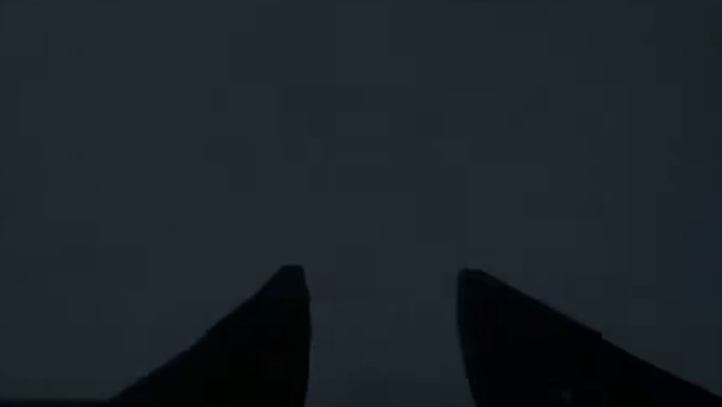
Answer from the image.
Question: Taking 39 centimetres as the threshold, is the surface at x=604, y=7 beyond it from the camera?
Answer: no

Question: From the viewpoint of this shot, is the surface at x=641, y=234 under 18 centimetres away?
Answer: no

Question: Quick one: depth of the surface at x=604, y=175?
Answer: 24.4 centimetres

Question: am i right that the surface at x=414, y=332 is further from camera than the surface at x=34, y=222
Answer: yes

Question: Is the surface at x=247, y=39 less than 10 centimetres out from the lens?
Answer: no

